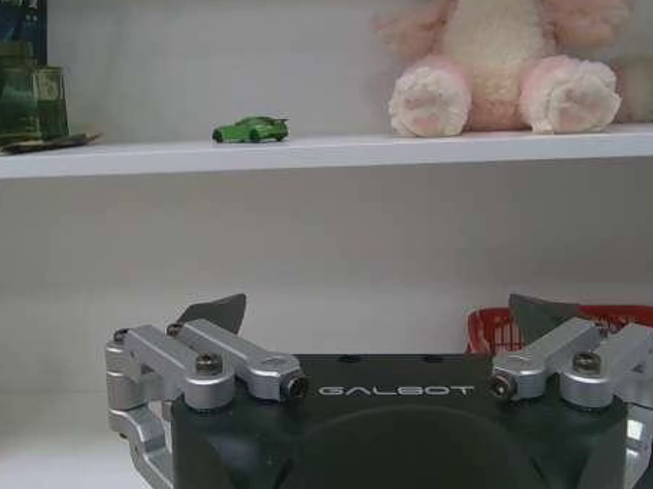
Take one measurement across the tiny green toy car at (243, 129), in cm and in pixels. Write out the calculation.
Actual size ≈ 7.4 cm
Edge pixels: (215, 129), (287, 129)
Size in pixels = 287 - 215 = 72 px
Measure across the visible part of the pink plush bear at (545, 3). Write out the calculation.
Actual size ≈ 19.6 cm
Edge pixels: (422, 7), (627, 1)
Size in pixels = sqrt((627 - 422)^2 + (7 - 1)^2) = 205 px
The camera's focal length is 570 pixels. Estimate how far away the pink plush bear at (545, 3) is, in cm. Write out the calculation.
Depth = focal length * actual size / size in pixels = 570 * 19.6 / 205 = 54.5 cm
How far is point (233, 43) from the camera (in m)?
0.696
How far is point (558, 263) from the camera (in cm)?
70.3
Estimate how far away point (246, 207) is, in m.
0.720
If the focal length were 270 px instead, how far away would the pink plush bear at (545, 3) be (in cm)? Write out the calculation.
Depth = focal length * actual size / size in pixels = 270 * 19.6 / 205 = 25.8 cm
